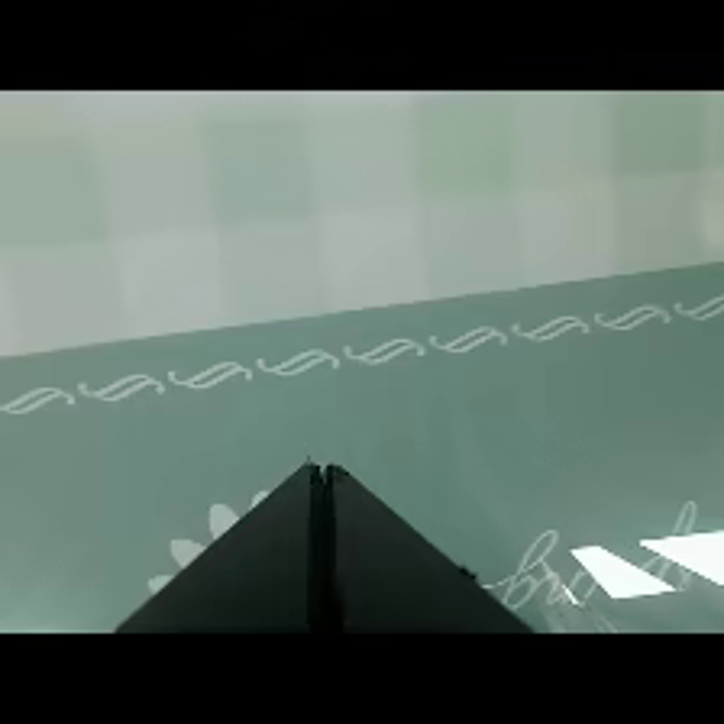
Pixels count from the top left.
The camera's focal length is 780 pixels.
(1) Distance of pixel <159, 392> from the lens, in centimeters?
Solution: 31.1 cm
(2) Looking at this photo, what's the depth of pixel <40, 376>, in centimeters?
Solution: 30.4 cm
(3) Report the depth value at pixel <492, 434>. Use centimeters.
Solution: 33.1 cm
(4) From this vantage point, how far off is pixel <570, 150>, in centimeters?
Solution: 31.1 cm
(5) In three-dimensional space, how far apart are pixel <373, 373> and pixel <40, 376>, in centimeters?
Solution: 13.2 cm
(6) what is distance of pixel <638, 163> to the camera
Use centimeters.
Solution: 31.6 cm
